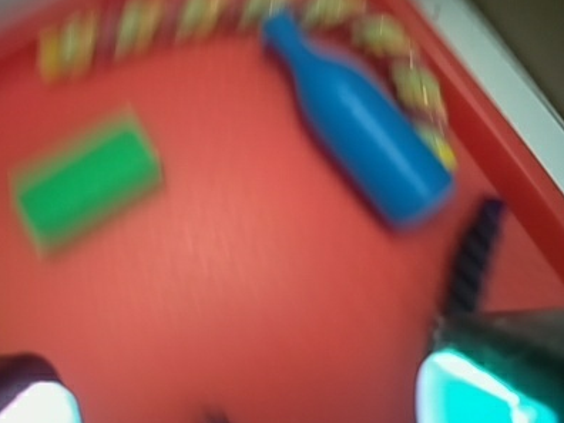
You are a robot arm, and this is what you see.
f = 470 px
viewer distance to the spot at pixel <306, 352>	20.2cm
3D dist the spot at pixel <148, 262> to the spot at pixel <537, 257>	17.9cm
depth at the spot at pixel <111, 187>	19.9cm
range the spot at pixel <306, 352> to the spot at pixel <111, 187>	11.0cm
